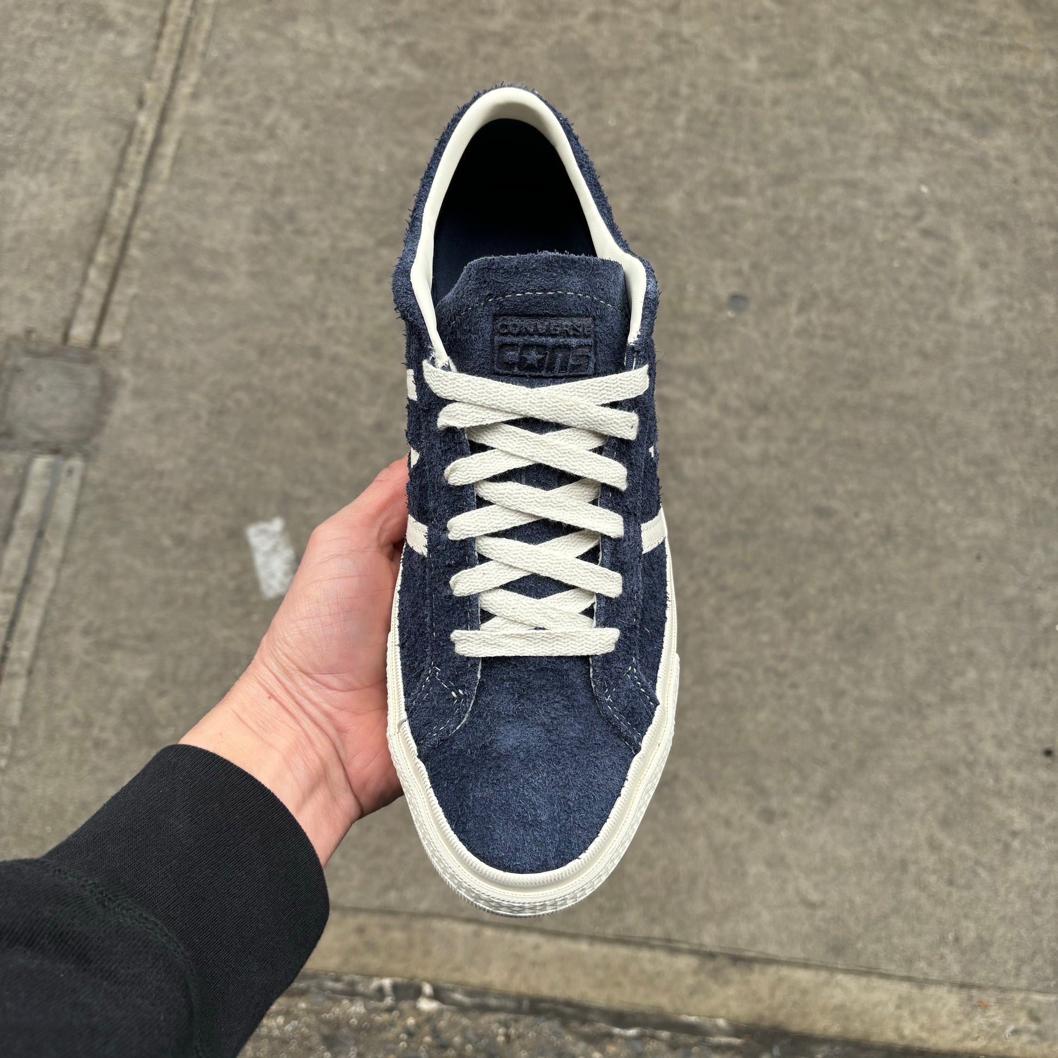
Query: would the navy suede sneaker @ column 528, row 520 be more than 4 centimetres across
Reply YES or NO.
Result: YES.
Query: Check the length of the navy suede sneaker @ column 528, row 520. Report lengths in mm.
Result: 285 millimetres.
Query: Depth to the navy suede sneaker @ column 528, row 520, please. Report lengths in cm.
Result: 34.8 centimetres.
